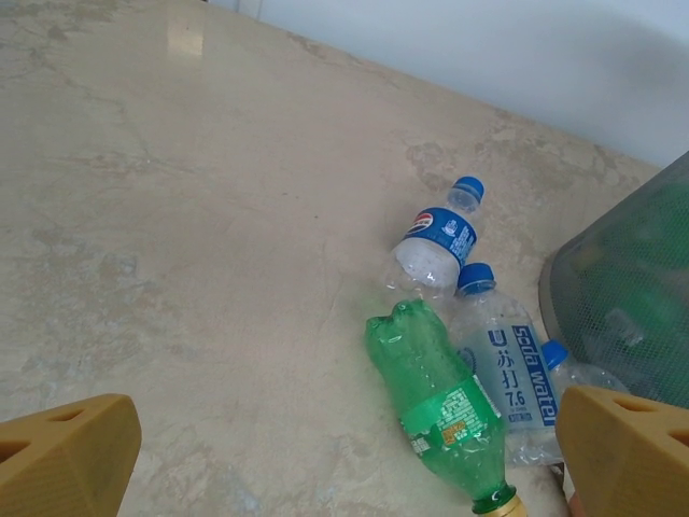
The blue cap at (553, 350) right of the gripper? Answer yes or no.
Yes.
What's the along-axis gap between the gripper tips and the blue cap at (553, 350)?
8.6 inches.
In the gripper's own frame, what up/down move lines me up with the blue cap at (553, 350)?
6.3 inches down.
